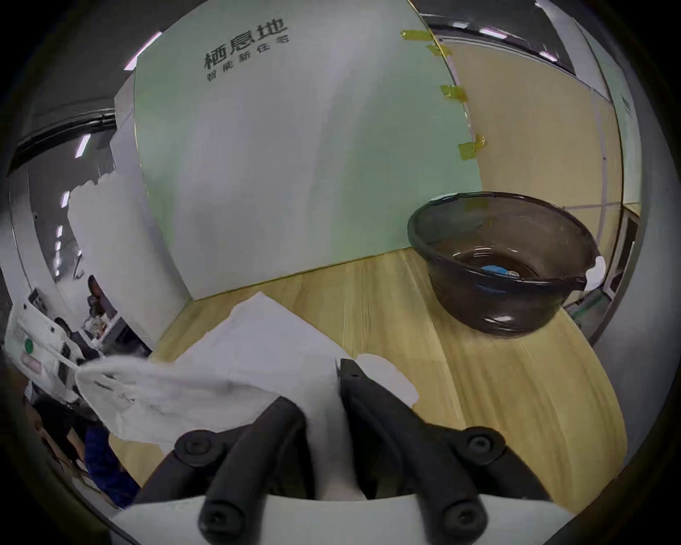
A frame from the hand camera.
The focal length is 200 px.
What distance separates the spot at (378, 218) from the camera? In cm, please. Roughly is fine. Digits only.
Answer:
55
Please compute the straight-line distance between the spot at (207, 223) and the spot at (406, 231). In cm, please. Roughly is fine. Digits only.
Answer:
64
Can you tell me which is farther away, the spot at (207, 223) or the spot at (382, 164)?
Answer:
spot at (207, 223)
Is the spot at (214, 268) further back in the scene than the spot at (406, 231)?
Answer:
Yes
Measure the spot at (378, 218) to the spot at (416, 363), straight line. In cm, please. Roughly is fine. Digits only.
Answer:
40
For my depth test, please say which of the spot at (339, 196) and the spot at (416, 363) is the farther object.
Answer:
spot at (339, 196)
